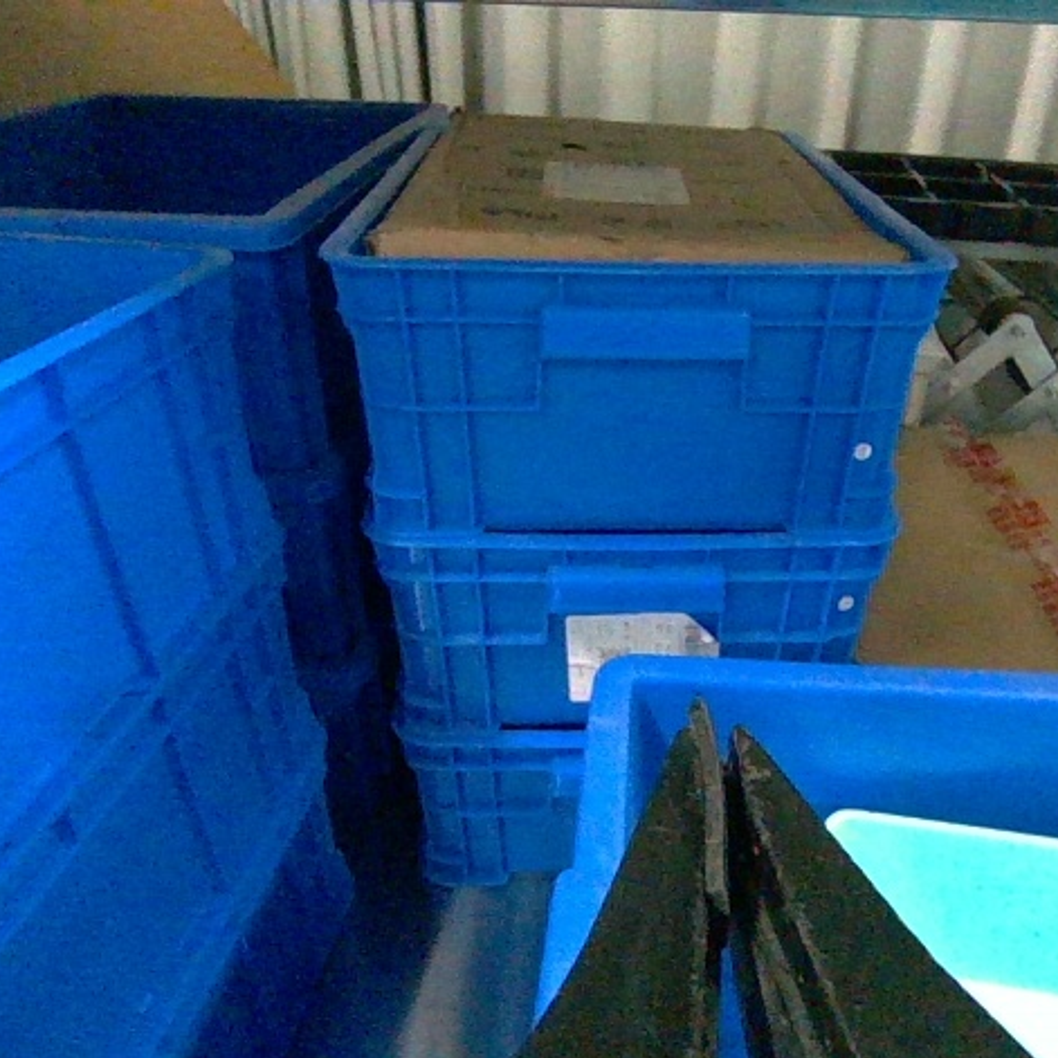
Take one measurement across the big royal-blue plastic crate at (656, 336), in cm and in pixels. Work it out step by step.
Physical span ~ 29.7 cm
Edges: (351, 329), (917, 343)
Span in pixels = sqrt((917 - 351)**2 + (343 - 329)**2) = 566 px
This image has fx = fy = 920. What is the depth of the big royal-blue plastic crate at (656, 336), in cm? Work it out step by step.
Depth = focal length * physical span / span in pixels = 920 * 29.7 / 566 = 48.3 cm
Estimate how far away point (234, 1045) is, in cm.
51.1
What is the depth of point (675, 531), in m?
0.541
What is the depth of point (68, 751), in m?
0.354
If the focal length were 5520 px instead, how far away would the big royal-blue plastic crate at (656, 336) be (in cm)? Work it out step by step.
Depth = focal length * physical span / span in pixels = 5520 * 29.7 / 566 = 289.7 cm
